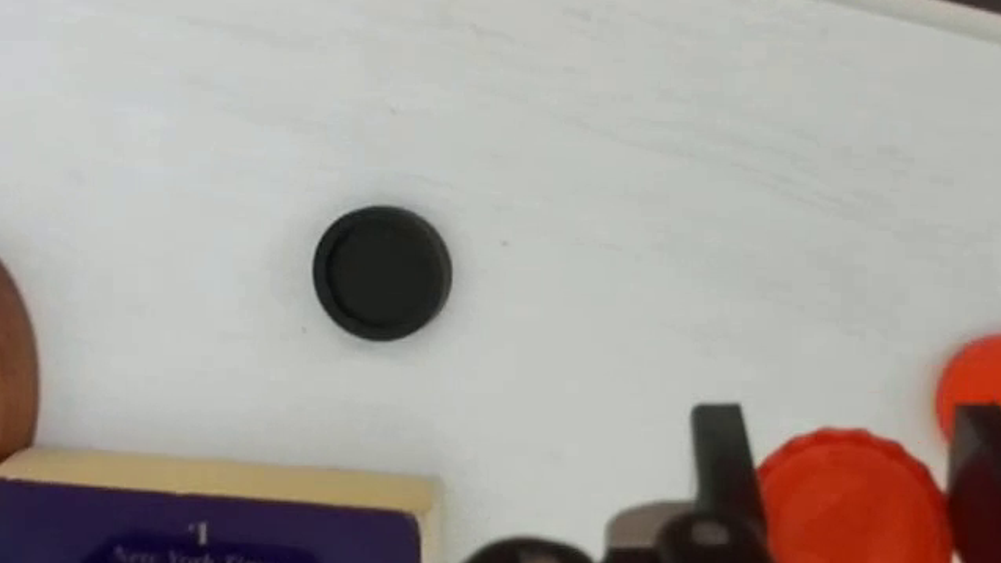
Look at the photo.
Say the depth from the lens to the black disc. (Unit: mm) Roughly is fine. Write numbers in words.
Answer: two hundred sixty-four millimetres
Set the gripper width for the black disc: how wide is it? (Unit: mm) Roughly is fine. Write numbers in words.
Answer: thirty-one millimetres
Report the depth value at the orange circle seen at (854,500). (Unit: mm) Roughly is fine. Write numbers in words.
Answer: one hundred sixty-eight millimetres
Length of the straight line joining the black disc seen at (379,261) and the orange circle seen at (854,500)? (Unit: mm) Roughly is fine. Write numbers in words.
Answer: one hundred thirty-nine millimetres
